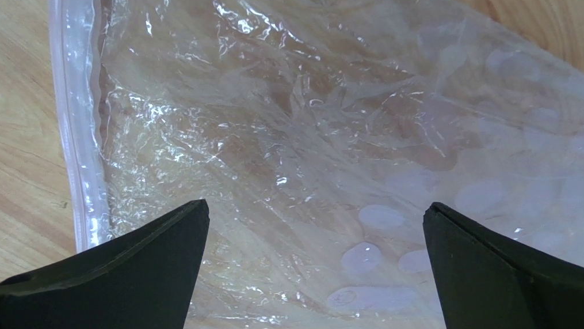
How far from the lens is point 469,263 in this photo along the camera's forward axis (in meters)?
0.100

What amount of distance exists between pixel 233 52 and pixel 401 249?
6.47 inches

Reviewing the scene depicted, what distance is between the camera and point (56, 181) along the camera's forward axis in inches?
7.31

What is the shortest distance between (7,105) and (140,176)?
6.1 centimetres

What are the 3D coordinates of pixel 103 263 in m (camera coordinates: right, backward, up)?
(-0.044, -0.090, -0.023)

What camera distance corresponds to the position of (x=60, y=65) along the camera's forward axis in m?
0.157

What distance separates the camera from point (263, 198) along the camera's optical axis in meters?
0.206

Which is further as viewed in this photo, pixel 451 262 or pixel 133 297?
pixel 451 262

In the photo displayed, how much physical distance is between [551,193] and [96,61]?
269 millimetres

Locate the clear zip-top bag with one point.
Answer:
[323,124]

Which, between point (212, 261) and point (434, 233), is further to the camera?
point (212, 261)

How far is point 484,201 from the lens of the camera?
0.746 feet

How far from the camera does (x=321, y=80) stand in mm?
173

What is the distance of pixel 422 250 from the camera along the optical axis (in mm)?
245

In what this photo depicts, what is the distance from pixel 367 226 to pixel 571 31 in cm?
14.8

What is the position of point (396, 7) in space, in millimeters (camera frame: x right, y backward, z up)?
(46, -159, 68)

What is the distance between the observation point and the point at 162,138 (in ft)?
0.590

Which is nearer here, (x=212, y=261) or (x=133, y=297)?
(x=133, y=297)
